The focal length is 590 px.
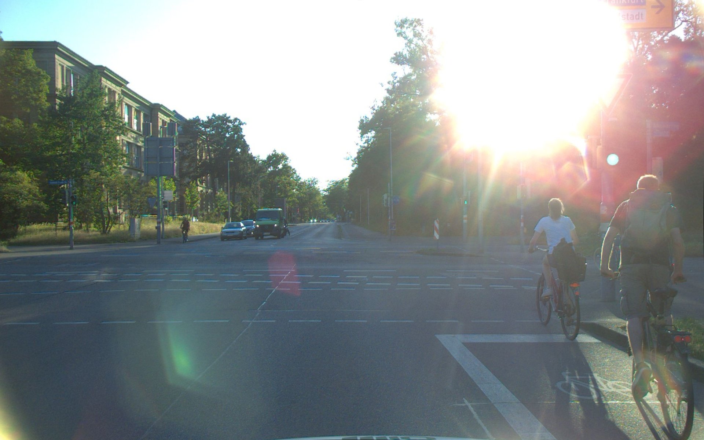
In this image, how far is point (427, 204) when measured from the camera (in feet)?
154

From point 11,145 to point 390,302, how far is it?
43.9m

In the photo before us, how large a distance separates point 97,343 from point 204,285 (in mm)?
6314

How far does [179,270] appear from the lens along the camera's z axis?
17.7 metres

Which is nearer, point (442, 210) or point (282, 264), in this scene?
point (282, 264)

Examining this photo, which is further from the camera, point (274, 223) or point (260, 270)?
point (274, 223)

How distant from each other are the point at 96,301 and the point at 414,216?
125ft

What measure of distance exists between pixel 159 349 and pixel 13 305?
591 cm

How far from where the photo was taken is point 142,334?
7.94 m

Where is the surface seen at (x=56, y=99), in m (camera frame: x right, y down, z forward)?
(-26.85, -9.96, 52.81)

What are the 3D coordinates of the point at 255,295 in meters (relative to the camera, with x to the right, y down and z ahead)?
(-2.04, 1.50, 11.75)

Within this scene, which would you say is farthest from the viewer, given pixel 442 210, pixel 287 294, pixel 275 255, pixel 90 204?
pixel 442 210

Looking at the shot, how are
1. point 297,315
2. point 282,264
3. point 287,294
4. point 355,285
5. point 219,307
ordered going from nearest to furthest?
1. point 297,315
2. point 219,307
3. point 287,294
4. point 355,285
5. point 282,264

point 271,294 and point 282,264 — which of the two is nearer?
point 271,294

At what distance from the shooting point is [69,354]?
6862mm

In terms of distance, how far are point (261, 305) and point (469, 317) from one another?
367 cm

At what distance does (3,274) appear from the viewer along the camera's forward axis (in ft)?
58.9

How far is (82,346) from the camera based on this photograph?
7.24 meters

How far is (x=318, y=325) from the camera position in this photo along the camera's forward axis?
8.51 meters

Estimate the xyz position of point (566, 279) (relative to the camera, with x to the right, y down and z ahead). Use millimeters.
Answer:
(2683, 769, 7622)

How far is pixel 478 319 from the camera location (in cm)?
902

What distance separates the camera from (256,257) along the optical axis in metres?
22.8

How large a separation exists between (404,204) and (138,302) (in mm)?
38422
